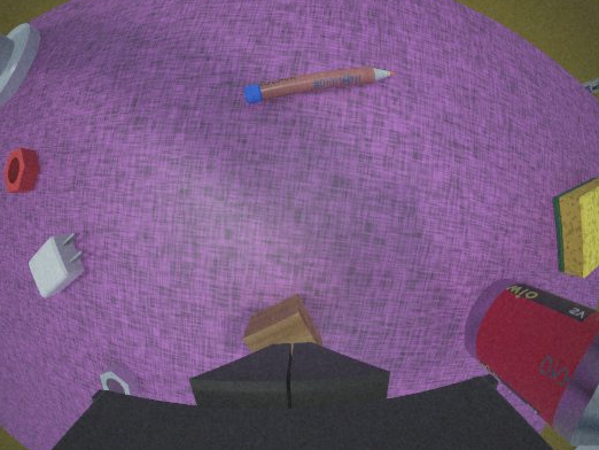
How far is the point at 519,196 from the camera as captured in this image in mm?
145

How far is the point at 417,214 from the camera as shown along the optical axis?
14.3 centimetres

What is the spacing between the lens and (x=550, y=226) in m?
0.147

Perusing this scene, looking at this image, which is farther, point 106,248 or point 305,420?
point 106,248

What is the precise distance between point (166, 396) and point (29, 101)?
0.274 meters

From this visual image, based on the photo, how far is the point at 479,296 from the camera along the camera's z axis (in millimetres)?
146

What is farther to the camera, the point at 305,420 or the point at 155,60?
the point at 155,60

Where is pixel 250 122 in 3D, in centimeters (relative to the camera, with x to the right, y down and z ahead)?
(-2.6, -5.7, 13.8)

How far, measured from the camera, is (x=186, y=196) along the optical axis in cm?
13.9

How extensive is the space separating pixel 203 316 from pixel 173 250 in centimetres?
4.2

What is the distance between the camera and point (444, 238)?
5.68 inches

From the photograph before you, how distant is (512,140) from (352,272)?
0.494 ft

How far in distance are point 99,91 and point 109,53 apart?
0.032 metres

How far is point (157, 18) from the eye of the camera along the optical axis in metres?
0.132

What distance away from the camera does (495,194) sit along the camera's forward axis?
144 millimetres

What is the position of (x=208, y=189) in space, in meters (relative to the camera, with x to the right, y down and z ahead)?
(-0.050, -0.019, 0.140)
